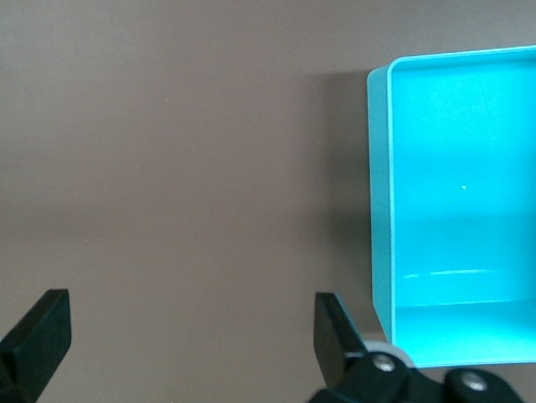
1. distance from camera to the bin seen at (x=383, y=213)? Answer in metres. Round it. Just the number.
0.45
2. Sideways move to line up with the bin seen at (x=383, y=213), please. Answer in metres. Round it. Just the number. Positive means left.
-0.19
